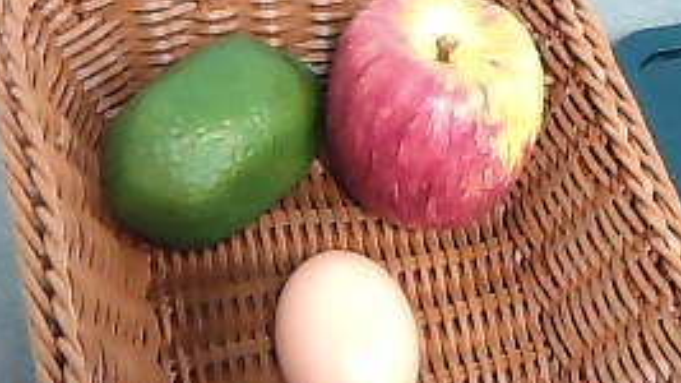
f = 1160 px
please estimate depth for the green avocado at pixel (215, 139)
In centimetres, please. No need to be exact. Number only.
35
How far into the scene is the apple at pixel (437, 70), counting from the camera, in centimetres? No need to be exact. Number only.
35
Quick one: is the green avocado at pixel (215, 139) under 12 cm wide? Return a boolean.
True
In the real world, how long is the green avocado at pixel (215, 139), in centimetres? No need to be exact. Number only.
8
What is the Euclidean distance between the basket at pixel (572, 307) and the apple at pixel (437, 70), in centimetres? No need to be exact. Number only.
9
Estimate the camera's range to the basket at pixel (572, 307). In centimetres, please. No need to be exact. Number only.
39
